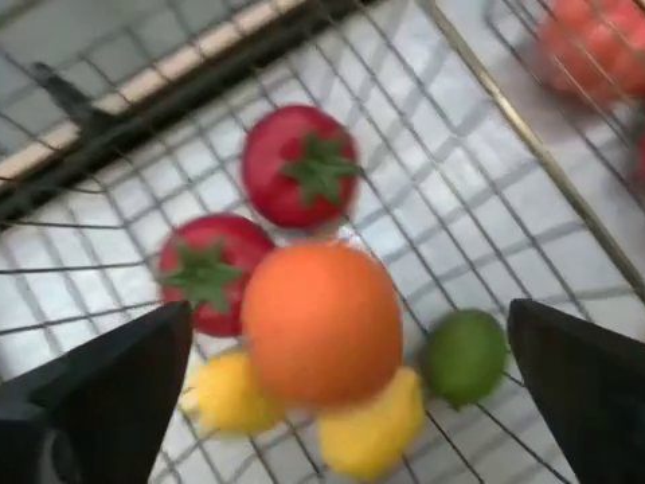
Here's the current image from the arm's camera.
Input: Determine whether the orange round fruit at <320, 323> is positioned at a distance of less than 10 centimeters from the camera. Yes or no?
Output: no
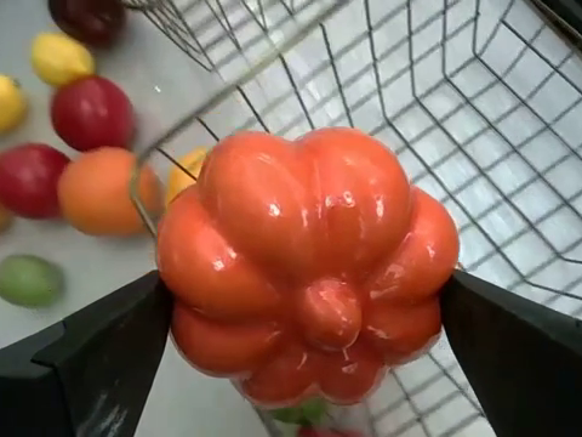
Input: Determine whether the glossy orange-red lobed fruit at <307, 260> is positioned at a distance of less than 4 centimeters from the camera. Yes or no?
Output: no
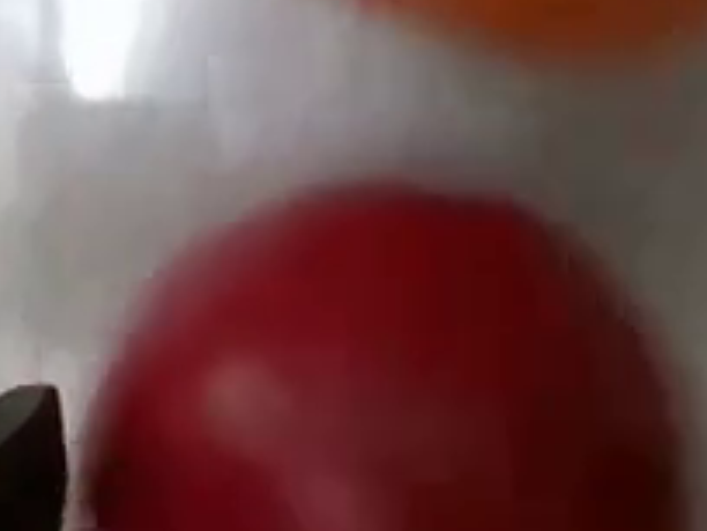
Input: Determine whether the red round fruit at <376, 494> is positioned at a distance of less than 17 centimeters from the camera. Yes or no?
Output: yes
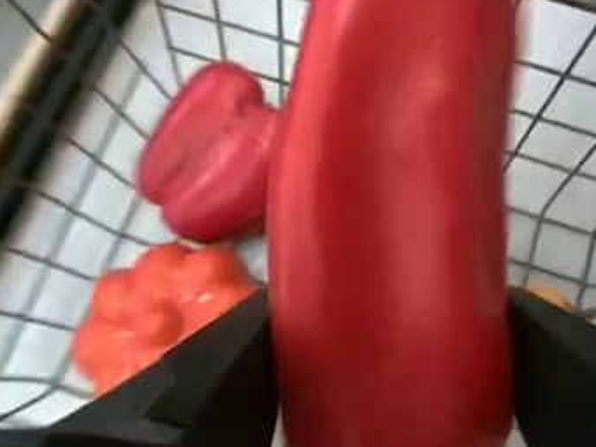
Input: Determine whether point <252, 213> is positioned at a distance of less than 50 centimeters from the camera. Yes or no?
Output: yes
